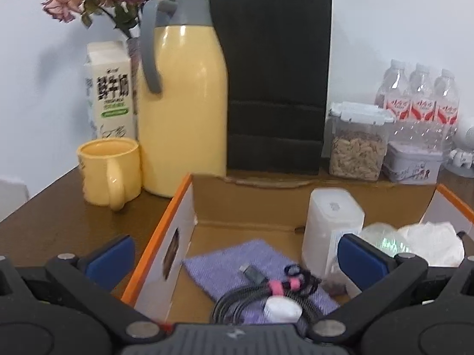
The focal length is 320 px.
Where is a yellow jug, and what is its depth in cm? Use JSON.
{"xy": [183, 70], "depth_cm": 42.3}
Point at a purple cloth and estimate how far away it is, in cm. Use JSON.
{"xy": [216, 272], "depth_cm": 30.2}
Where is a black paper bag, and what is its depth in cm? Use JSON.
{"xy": [273, 38], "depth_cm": 53.0}
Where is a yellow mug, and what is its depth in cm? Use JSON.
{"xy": [110, 163], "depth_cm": 40.8}
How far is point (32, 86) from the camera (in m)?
0.727
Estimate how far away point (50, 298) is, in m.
0.082
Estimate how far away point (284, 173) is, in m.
0.591
